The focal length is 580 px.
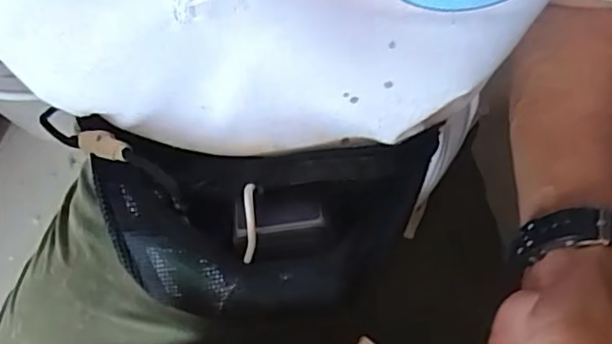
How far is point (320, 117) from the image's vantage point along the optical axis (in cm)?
30.3

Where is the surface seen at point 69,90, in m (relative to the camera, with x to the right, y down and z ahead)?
(-0.120, -0.041, 0.294)

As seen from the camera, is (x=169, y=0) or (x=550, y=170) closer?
(x=169, y=0)

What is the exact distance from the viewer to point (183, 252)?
357mm

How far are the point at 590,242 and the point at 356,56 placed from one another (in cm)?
15.4

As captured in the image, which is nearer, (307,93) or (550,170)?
(307,93)

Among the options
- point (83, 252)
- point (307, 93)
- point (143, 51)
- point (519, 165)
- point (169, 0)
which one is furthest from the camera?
point (83, 252)

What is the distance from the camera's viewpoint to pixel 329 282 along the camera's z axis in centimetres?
36.7

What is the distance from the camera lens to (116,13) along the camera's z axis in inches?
9.55

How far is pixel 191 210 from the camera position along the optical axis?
13.61 inches

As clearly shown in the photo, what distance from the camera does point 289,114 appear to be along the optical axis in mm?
302

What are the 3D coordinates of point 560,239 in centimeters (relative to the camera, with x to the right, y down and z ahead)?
(13.4, 3.6, 30.6)

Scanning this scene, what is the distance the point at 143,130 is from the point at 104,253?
0.231 m

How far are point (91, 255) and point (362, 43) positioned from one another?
0.374 m

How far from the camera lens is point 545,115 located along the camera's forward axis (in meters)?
0.363

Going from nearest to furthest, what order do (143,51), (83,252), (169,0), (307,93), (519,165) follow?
(169,0) → (143,51) → (307,93) → (519,165) → (83,252)

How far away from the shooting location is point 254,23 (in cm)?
24.6

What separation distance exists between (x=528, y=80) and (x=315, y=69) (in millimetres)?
183

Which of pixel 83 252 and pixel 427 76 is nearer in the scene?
pixel 427 76

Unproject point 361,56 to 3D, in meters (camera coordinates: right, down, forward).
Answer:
(0.025, -0.053, 0.264)

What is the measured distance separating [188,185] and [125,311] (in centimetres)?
24.1

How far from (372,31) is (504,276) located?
37.1cm

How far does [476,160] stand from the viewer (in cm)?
58.0
